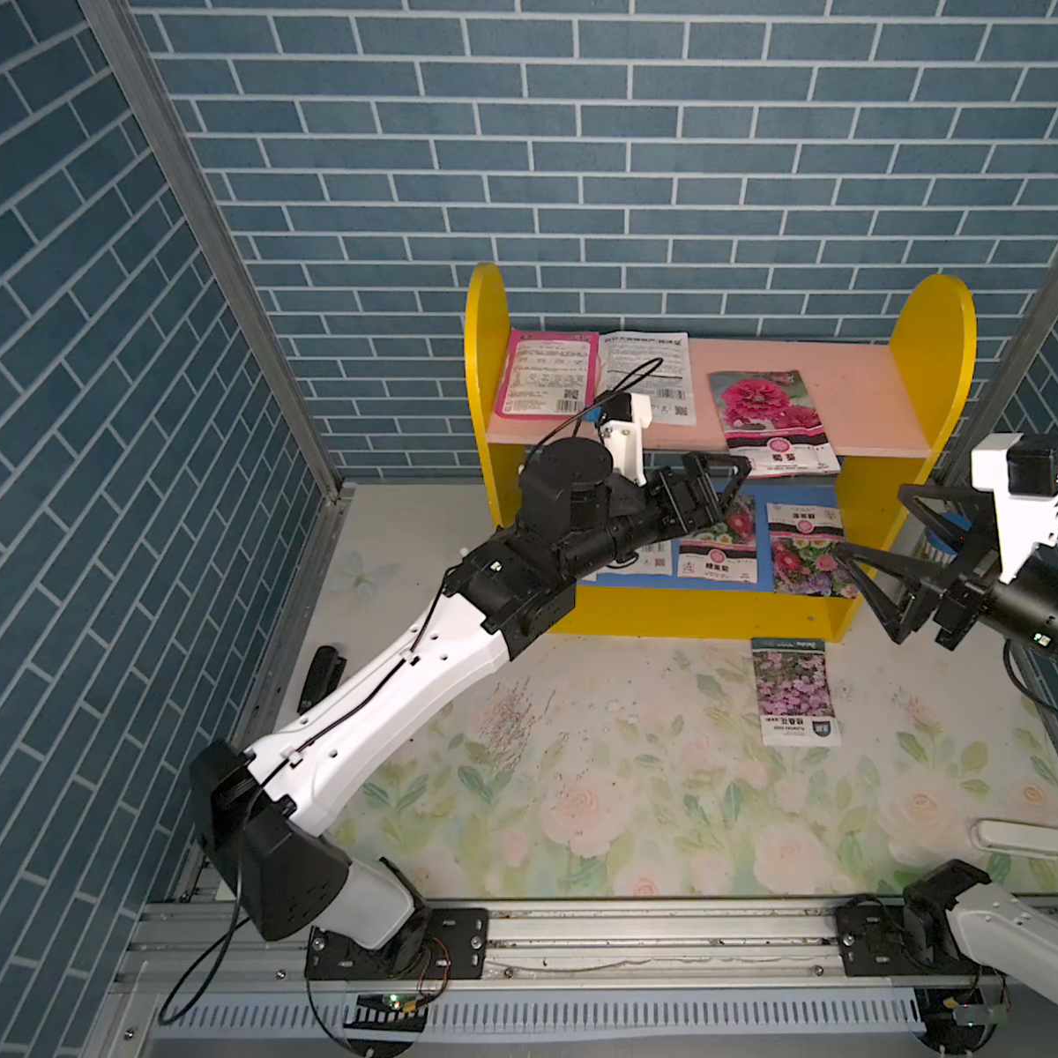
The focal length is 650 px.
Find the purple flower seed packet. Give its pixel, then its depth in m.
(796, 705), 0.941 m
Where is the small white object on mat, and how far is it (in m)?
(1033, 839), 0.806 m
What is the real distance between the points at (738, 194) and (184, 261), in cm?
74.1
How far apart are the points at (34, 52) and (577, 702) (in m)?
0.930
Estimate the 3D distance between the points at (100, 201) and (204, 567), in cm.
44.9
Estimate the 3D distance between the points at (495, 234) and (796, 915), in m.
0.972
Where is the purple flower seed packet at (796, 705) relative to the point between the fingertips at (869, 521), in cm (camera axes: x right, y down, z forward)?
6.2, 25.5, 43.2
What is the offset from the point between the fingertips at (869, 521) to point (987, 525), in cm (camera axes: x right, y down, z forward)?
8.4, 0.4, -1.5
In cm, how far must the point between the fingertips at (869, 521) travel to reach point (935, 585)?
10.6
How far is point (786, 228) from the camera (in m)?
0.905
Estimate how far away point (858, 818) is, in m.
0.852
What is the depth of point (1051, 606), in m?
0.417
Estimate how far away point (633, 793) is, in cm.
86.6
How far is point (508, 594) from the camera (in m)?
0.497
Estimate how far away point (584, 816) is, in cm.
85.2
